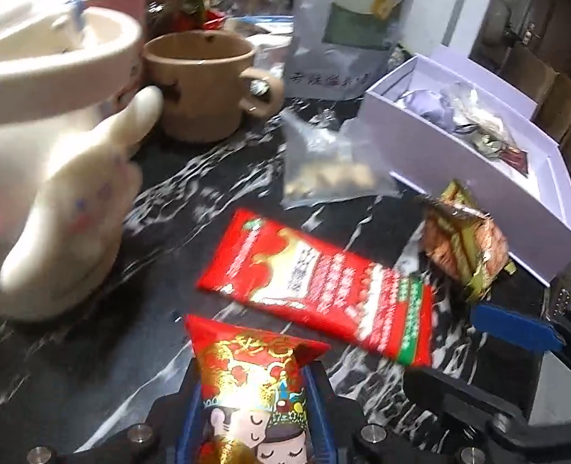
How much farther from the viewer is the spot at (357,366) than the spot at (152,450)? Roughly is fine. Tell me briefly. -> About 10 centimeters further away.
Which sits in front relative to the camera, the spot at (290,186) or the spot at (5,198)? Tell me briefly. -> The spot at (5,198) is the nearer one.
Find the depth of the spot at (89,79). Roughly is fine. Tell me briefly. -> 8 centimeters.
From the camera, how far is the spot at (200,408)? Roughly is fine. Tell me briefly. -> That's 9 centimeters.
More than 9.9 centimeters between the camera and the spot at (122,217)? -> yes
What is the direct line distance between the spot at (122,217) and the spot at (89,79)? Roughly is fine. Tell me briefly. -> About 6 centimeters apart.
